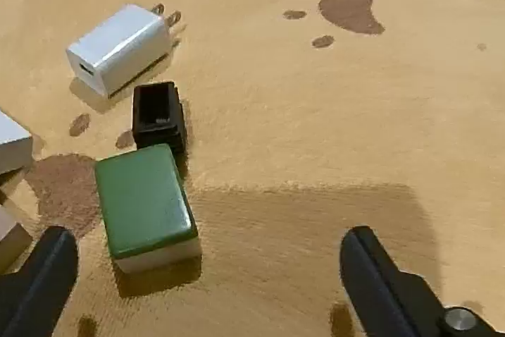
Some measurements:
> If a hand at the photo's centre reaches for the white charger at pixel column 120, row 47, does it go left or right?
left
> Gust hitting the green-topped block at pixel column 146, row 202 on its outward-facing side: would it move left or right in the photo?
right
